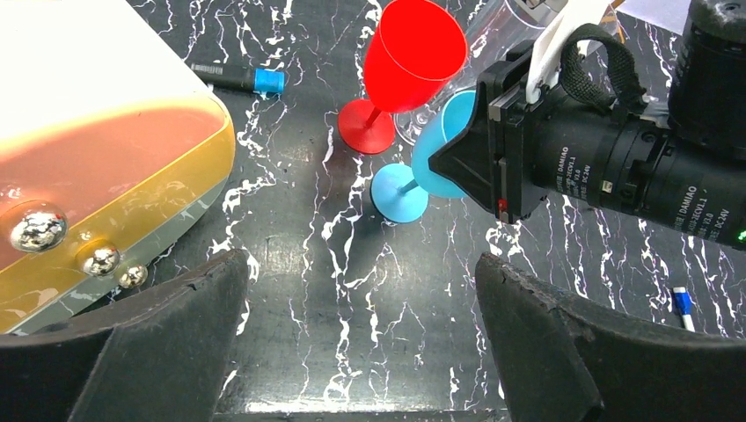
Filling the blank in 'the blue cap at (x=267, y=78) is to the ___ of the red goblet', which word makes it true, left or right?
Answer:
left
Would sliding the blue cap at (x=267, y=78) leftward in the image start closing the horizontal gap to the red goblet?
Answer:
no
